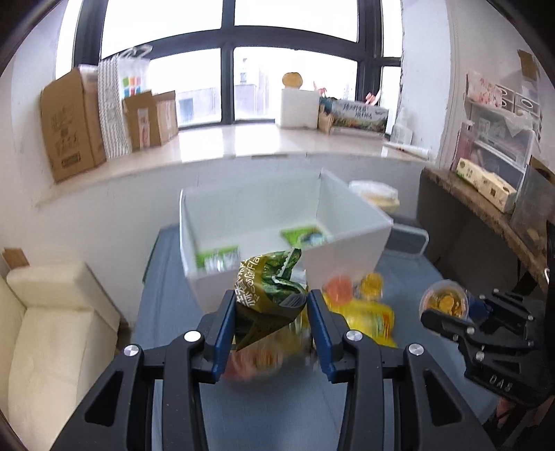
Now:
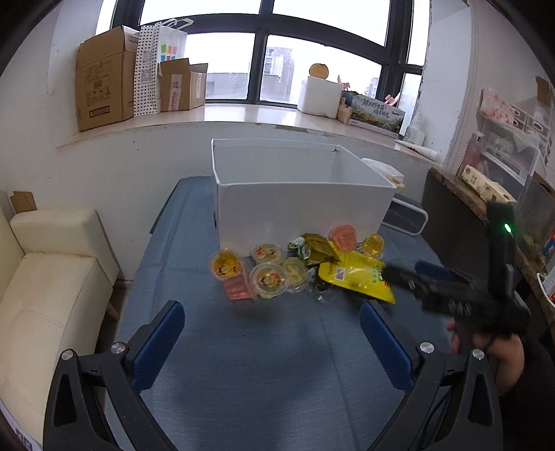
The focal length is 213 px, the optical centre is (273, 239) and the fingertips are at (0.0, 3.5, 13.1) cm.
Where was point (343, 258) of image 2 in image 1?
[340, 313]
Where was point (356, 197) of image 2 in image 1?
[347, 247]
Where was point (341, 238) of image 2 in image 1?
[335, 291]
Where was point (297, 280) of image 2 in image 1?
[291, 348]
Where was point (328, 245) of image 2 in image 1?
[322, 299]
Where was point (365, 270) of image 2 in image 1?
[365, 323]
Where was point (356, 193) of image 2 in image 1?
[347, 243]
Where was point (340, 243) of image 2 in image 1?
[334, 296]
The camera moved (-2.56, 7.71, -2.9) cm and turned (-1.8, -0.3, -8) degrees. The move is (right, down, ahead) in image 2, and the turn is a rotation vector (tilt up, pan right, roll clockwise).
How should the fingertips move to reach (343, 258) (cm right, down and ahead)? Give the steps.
In image 1: (340, 313)
Lens distortion: too large to triangulate
Estimated depth ≈ 29.7 cm
Right of the camera ≈ 10.1 cm
Down from the camera ≈ 2.7 cm
From the fingertips = (right, down, depth) − fingertips = (10.1, 2.7, 29.7) − (0.0, 3.5, 13.1) = (10.1, -0.8, 16.6) cm
Is that point where the fingertips would close? no
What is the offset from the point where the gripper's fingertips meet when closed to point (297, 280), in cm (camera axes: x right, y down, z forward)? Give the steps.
In image 1: (291, 348)
Lens distortion: too large to triangulate
Estimated depth ≈ 26.7 cm
Right of the camera = (x − centre x) × depth ÷ focal length = (297 − 273) × 26.7 ÷ 213 = 3.0 cm
Down from the camera = (y − centre y) × depth ÷ focal length = (280 − 239) × 26.7 ÷ 213 = 5.1 cm
From the fingertips = (right, down, depth) − fingertips = (3.0, 5.1, 26.7) − (0.0, 3.5, 13.1) = (3.0, 1.6, 13.6) cm
Is that point where the fingertips would close? no
